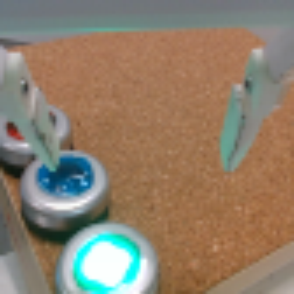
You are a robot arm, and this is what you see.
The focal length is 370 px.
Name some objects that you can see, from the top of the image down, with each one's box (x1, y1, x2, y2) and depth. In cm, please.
1. blue push button: [38, 154, 94, 196], 28.5 cm
2. green lit push button: [56, 224, 158, 294], 24.0 cm

